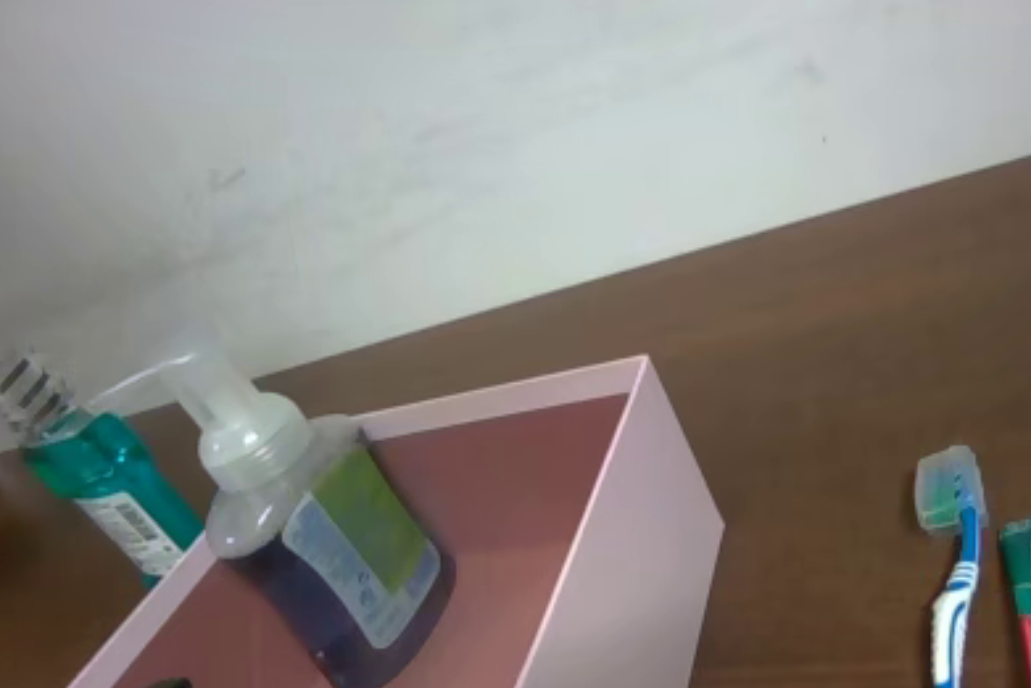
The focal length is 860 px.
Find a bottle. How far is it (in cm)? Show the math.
Location: (312, 528)
Edges: (194, 354), (405, 663)
Span in pixels = √((405 - 194)² + (663 - 354)²) = 374 px
Actual span ≈ 15.9 cm
Distance = focal length × actual span / span in pixels = 860 × 15.9 / 374 = 36.6 cm
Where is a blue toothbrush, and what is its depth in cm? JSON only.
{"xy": [950, 478], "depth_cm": 32.7}
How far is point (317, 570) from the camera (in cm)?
34.5
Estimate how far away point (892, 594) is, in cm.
31.1
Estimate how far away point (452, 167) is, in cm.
64.2
